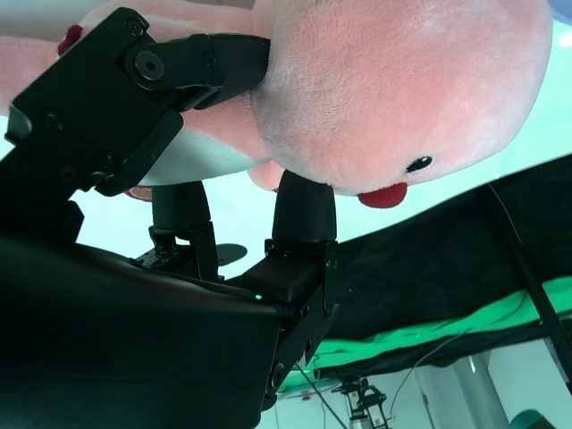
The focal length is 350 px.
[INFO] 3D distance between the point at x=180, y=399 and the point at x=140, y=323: 1.9 centimeters
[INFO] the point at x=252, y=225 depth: 36.0 centimeters
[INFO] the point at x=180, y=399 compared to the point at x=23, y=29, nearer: the point at x=180, y=399
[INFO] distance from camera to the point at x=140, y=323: 6.1 centimeters
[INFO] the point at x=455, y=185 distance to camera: 37.3 centimeters
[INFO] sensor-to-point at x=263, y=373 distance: 8.0 centimeters
